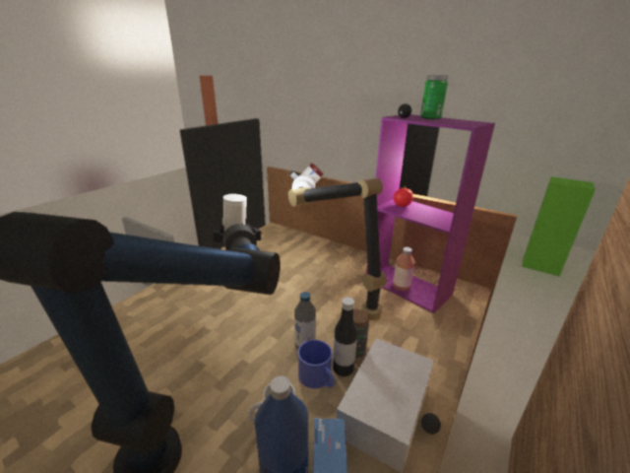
Please determine whether the box at (386, 402) is closer to the camera than the jar at (434, 97).
yep
Depth to point (163, 260), please. In inches, please. Roughly is fine.
roughly 21 in
Determine whether point (397, 271) is positioned farther from the camera than point (117, 461).
yep
Who's closer to the camera, point (199, 166) or the bottle at (345, 340)?
the bottle at (345, 340)
